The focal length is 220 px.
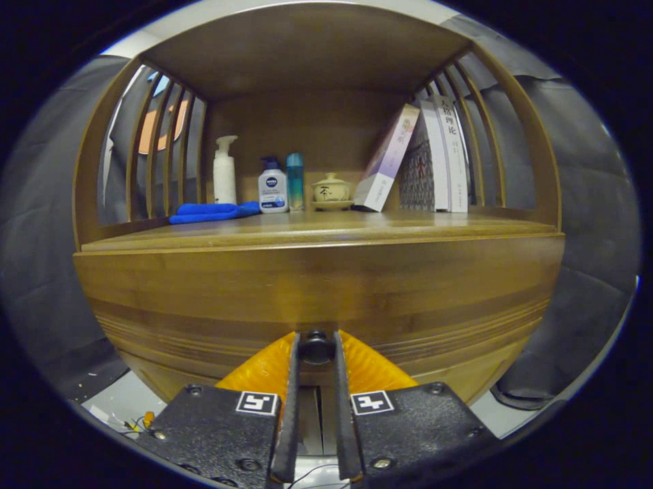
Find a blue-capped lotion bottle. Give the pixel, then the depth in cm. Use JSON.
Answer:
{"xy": [273, 186], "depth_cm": 42.9}

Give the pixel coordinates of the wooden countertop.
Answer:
(317, 227)

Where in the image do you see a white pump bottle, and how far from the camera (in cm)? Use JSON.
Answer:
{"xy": [224, 170], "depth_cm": 37.5}

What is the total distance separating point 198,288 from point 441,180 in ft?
1.218

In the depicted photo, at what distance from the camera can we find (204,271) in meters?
0.129

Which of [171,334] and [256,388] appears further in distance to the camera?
[171,334]

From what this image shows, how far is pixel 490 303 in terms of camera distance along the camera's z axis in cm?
13.7

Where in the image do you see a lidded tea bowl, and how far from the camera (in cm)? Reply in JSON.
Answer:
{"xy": [332, 190], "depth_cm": 39.8}

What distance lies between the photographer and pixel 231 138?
0.370 meters

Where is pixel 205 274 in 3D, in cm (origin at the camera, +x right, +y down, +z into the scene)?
(-8.1, 2.3, 13.0)

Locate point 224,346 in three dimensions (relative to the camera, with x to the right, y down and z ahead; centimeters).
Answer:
(-8.0, 9.2, 14.1)

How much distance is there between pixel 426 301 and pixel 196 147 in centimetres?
55.7

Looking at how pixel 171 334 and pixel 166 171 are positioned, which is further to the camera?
pixel 166 171

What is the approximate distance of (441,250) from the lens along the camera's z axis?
0.422ft

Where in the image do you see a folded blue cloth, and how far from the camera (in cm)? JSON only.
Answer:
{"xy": [212, 213], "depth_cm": 32.7}

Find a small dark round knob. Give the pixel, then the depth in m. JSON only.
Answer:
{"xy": [317, 348], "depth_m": 0.120}

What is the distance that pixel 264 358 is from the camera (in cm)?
10.2

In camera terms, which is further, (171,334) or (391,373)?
(171,334)

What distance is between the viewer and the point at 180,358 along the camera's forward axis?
143 mm

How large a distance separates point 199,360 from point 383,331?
0.161m

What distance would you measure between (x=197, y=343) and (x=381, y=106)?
2.024ft

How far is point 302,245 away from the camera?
128mm

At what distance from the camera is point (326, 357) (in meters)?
0.119
